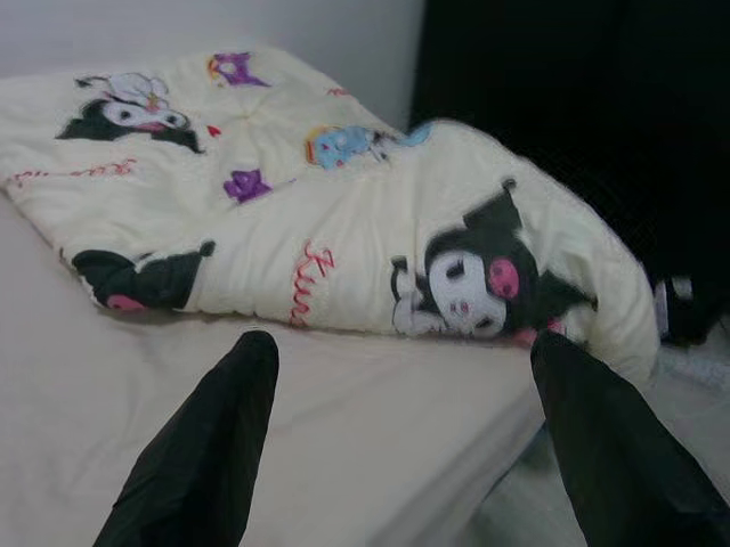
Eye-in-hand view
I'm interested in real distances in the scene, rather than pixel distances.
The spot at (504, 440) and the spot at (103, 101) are 760 mm apart.
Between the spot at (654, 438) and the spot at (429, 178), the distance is 528 mm.
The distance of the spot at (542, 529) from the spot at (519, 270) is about 579 mm.
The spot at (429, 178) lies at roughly 578 mm from the camera.
